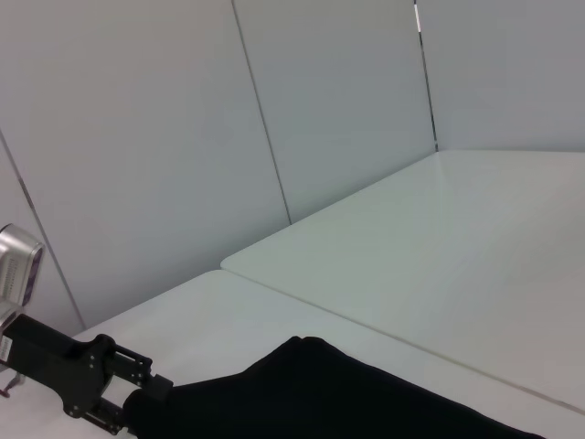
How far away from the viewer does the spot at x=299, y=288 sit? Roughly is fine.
~75 centimeters.

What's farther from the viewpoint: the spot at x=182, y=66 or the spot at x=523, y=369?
The spot at x=182, y=66.

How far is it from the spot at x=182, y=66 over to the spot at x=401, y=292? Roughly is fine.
~50 centimeters.

